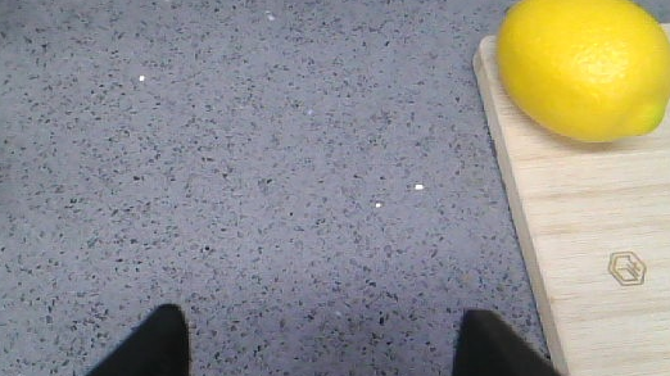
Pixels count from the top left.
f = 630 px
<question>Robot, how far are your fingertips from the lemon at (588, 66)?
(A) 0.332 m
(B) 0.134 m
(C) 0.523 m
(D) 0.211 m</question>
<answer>(D) 0.211 m</answer>
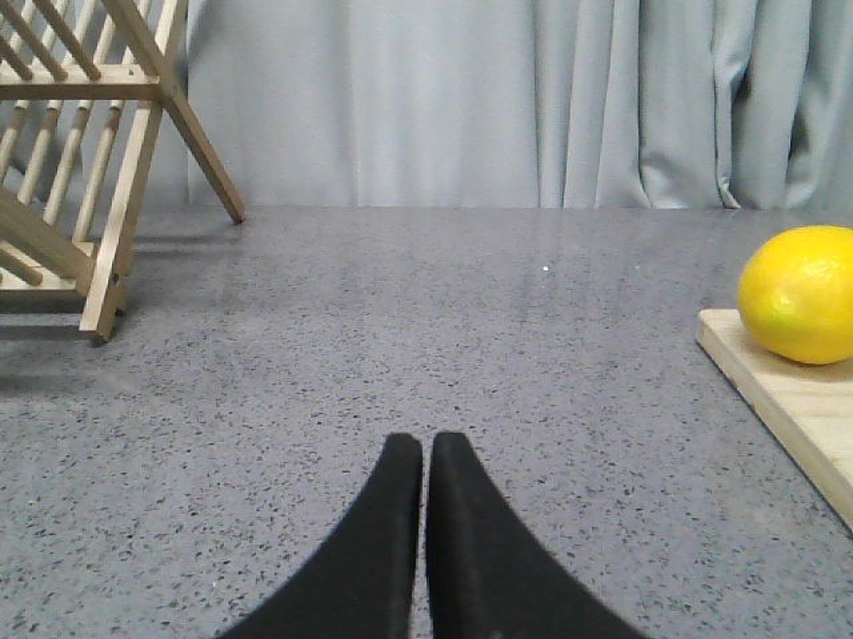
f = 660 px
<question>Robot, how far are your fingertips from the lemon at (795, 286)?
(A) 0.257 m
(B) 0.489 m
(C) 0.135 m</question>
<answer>(A) 0.257 m</answer>
